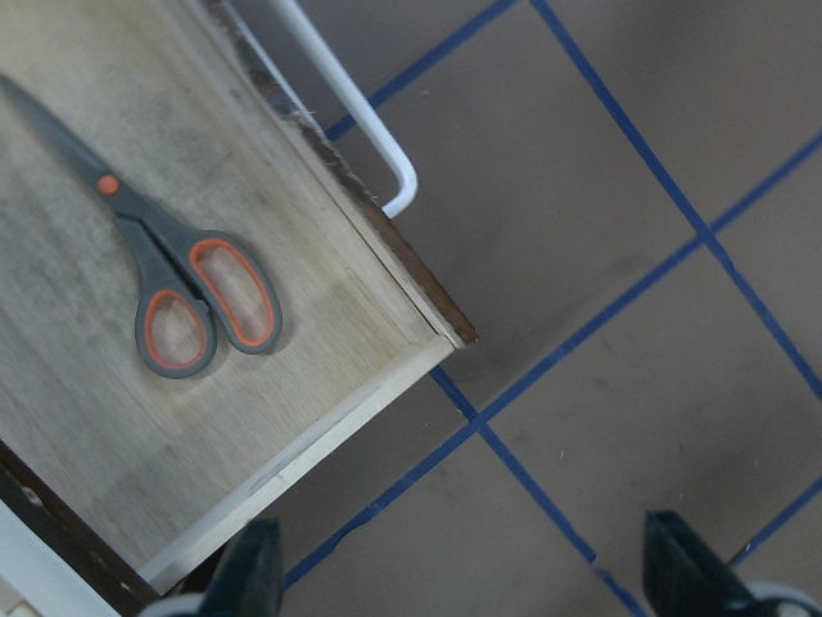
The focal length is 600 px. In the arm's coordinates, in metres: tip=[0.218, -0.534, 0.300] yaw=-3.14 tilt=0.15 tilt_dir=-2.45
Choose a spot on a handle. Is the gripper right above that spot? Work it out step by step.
Handle: at (175, 334)
Going straight down, the gripper lands at: (385, 377)
Offset right in the image: about -0.122 m
Offset up in the image: about 0.043 m
Image right, in the arm's axes = (cos(yaw), sin(yaw)) = (cos(-3.14), sin(-3.14)) = (-1.000, -0.002)
Image up, in the arm's axes = (-sin(yaw), cos(yaw)) = (0.002, -1.000)
Move = offset right * image right + offset up * image up = -0.122 * (-1.000, -0.002) + 0.043 * (0.002, -1.000) = (0.122, -0.043) m
Target = tip + move = (0.218, -0.534) + (0.122, -0.043) = (0.340, -0.577) m
Distance to move = sqrt(0.122^2 + (-0.043)^2) = 0.129 m
Lined up (within 0.02 m)? 0.129 >= 0.02, so no
